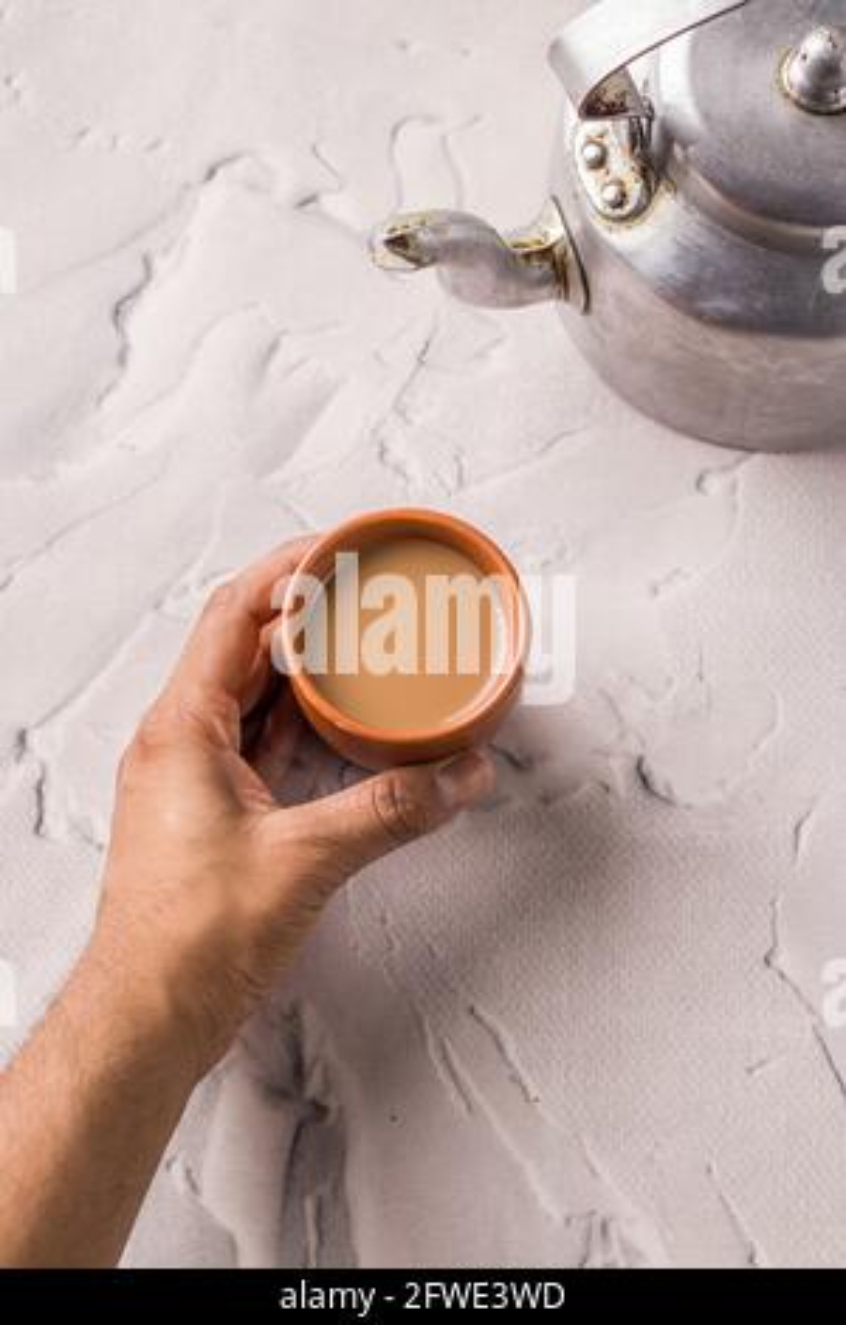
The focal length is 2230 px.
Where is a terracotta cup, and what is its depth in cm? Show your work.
Location: (410, 740)
Edge pixels: (404, 762), (413, 508)
Apparent size = √((413 - 404)² + (762 - 508)²) = 254 px
Real size ≈ 7.0 cm
Distance from the camera = focal length · real size / apparent size = 2230 · 7.0 / 254 = 61.5 cm
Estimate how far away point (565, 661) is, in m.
0.709
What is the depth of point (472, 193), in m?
0.757
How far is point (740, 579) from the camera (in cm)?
71.5
